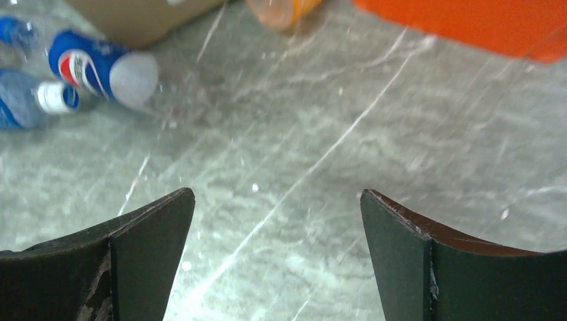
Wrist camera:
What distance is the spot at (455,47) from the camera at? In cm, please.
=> About 30.3 cm.
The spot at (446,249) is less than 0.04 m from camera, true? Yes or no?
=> No.
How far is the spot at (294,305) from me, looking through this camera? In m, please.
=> About 0.250 m.
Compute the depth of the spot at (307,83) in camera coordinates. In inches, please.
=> About 12.0 in.
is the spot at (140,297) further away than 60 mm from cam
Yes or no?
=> Yes.
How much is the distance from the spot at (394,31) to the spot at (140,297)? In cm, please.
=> About 33.0 cm.
